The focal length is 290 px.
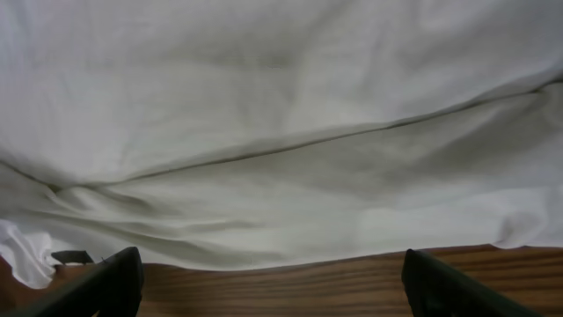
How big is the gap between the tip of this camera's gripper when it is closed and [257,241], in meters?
0.142

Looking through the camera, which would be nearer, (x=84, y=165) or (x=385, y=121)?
(x=385, y=121)

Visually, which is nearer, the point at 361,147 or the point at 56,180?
the point at 361,147

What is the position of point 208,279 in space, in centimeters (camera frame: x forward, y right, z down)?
(29.1, -7.2, 12.5)

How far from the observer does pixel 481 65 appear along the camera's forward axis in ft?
0.390

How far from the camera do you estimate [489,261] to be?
16.2 centimetres

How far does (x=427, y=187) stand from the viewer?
15.4 cm

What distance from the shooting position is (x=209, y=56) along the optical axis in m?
0.166

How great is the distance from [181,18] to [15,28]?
0.157 meters

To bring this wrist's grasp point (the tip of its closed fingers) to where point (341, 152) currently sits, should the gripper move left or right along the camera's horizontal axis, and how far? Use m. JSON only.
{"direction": "right", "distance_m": 0.036}

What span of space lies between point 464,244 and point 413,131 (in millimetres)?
77

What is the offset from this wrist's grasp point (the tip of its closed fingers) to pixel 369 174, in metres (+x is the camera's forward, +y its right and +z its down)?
(0.069, 0.052, -0.025)

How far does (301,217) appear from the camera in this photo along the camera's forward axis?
0.200 meters

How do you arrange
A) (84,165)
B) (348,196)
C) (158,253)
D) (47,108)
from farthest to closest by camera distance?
(158,253) → (84,165) → (47,108) → (348,196)

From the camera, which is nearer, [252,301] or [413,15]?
[413,15]

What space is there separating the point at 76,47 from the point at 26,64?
2.76 inches

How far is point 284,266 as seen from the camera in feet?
0.767

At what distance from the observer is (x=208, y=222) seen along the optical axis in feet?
0.799

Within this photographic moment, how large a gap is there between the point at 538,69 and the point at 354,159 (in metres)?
0.087

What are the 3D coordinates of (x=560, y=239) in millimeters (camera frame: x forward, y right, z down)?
(141, 140, 40)

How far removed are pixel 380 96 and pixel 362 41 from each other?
27 millimetres

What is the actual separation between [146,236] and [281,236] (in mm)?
157

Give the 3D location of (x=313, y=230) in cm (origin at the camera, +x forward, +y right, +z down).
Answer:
(20.2, 2.5, 5.1)

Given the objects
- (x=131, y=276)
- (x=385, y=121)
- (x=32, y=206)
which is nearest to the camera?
(x=131, y=276)

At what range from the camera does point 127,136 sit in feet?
0.747

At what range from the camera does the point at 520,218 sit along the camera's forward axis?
0.470 ft

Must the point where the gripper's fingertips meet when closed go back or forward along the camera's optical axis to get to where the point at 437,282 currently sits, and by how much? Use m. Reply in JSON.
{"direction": "back", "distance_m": 0.019}
